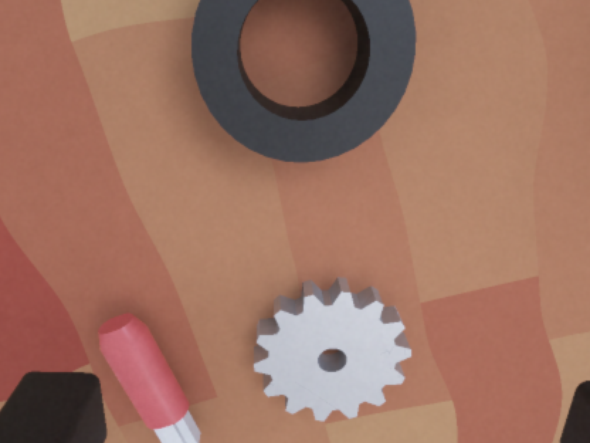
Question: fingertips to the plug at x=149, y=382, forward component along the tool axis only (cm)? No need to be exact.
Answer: 8 cm

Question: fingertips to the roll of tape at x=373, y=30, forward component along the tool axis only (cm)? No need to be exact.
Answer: 7 cm

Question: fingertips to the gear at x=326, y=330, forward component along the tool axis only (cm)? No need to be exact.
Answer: 8 cm

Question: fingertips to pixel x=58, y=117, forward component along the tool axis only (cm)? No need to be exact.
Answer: 9 cm

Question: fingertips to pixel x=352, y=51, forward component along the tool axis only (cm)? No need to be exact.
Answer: 9 cm

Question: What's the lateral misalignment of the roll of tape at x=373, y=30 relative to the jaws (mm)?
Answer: right by 14 mm

